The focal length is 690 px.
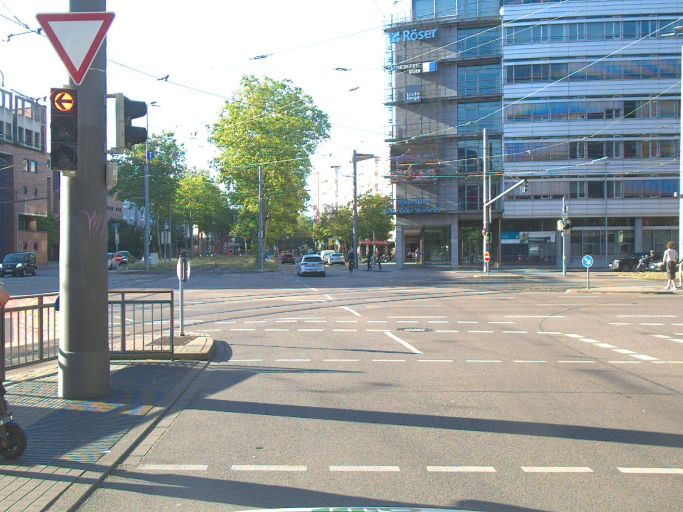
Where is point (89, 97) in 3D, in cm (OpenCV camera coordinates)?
(-267, -160, 725)

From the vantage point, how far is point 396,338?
42.0ft

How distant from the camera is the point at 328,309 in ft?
63.1

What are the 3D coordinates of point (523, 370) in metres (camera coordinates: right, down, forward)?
(2.42, 1.46, 9.25)

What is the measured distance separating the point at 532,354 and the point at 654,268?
41.3 m

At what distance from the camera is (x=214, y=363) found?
32.2 ft

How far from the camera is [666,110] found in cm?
5982

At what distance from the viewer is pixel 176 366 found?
9263 mm

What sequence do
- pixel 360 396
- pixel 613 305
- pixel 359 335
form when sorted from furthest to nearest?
pixel 613 305, pixel 359 335, pixel 360 396

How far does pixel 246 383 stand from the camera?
27.2ft

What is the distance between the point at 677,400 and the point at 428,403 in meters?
2.77

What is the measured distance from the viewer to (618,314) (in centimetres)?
1775

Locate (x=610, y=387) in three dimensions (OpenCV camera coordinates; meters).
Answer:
(3.22, 1.50, 8.31)

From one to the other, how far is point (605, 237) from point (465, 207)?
12.1 m

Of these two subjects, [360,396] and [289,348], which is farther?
[289,348]

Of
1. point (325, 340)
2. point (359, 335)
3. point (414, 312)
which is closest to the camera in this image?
point (325, 340)

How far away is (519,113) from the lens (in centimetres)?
6053

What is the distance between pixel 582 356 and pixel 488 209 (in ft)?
170

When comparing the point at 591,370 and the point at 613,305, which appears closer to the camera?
the point at 591,370

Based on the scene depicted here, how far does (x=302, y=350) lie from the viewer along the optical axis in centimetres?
1119

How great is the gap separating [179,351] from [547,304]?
13478mm

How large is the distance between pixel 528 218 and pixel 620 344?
171 feet

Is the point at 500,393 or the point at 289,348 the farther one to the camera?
the point at 289,348
